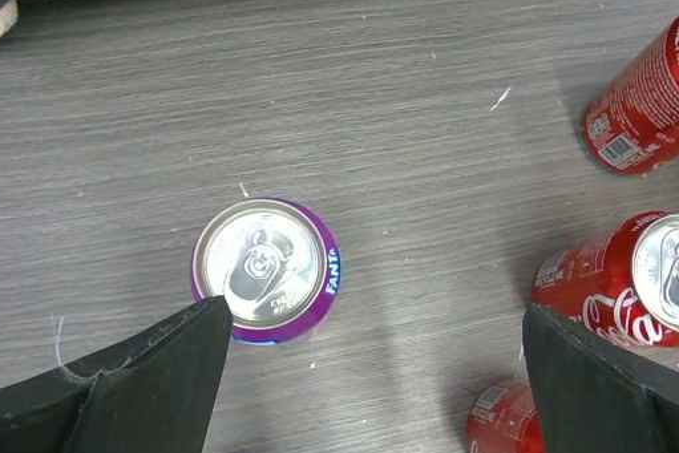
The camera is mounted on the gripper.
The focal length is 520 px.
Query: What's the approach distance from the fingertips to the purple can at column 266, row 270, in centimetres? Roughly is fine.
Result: 5 centimetres or so.
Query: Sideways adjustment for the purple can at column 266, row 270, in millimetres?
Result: Looks like 45 millimetres to the left.
